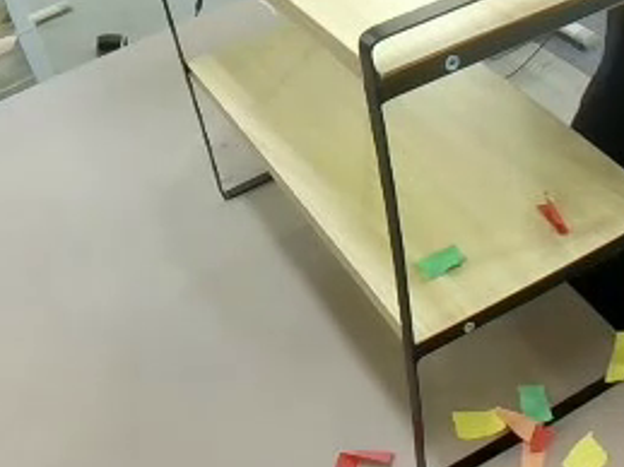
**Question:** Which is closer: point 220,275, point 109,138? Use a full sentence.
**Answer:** Checking point 220,275 against point 109,138, the one with less depth is point 220,275.

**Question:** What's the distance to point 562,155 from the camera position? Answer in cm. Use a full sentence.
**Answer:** In camera coordinates, point 562,155 has a depth of 59.5 centimeters.

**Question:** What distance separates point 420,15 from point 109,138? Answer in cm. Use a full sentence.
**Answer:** A straight line from point 420,15 to point 109,138 would be 67.5 centimeters long.

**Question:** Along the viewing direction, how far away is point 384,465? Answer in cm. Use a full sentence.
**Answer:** Point 384,465 sits 62.2 centimeters from the camera.

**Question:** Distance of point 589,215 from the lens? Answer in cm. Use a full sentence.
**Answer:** The estimated depth of point 589,215 from the camera is 54.8 centimeters.

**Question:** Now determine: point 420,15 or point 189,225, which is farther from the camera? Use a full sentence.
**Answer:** Between point 420,15 and point 189,225, the more distant from the lens is point 189,225.

